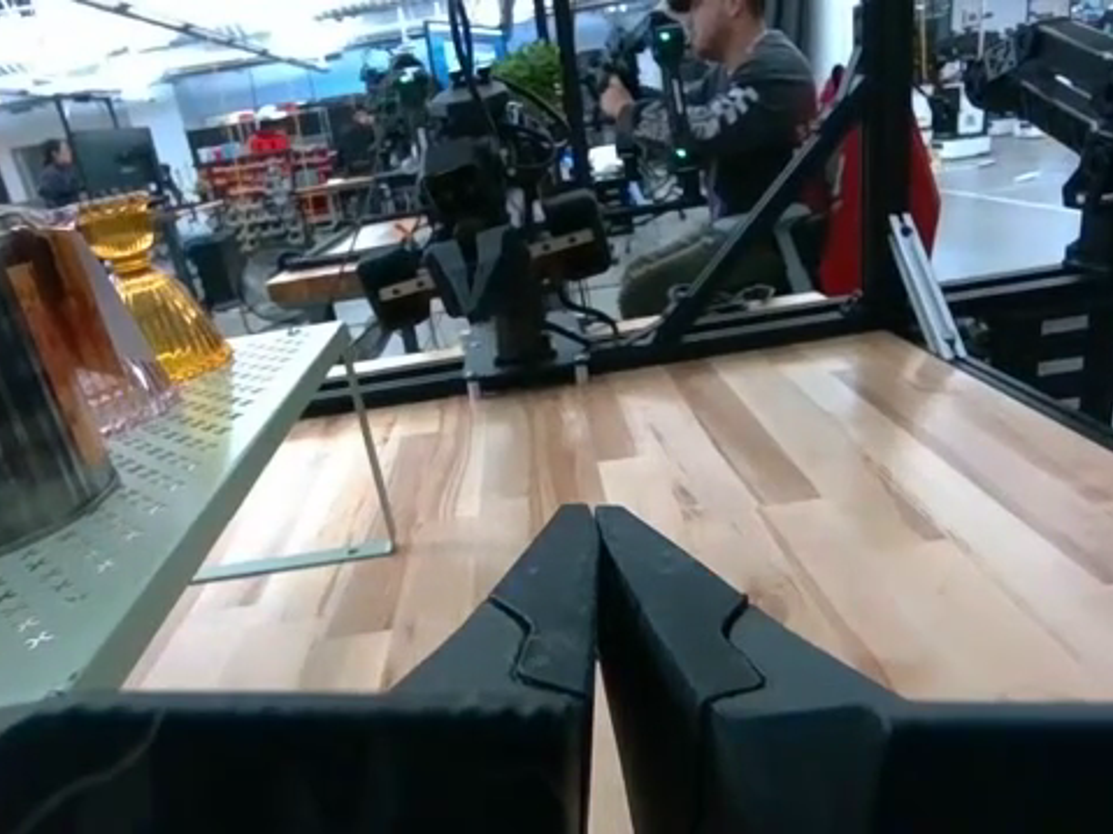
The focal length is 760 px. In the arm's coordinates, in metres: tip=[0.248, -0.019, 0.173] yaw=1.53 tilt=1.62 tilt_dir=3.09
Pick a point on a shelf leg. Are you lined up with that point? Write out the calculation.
Shelf leg: pixel (370, 549)
Where the gripper would land, going straight down: below the picture
Offset right in the picture ~ -0.138 m
Offset up in the picture ~ 0.350 m
Picture right, in the arm's axes = (cos(yaw), sin(yaw)) = (cos(1.53), sin(1.53)) = (0.041, 0.999)
Picture up, in the arm's axes = (-sin(yaw), cos(yaw)) = (-0.999, 0.041)
Move = offset right * picture right + offset up * picture up = -0.138 * (0.041, 0.999) + 0.350 * (-0.999, 0.041) = (-0.355, -0.124) m
Target = tip + move = (0.248, -0.019) + (-0.355, -0.124) = (-0.107, -0.143) m
Distance to move = sqrt((-0.355)**2 + (-0.124)**2) = 0.376 m
Lined up (within 0.02 m)? 0.376 >= 0.02, so no
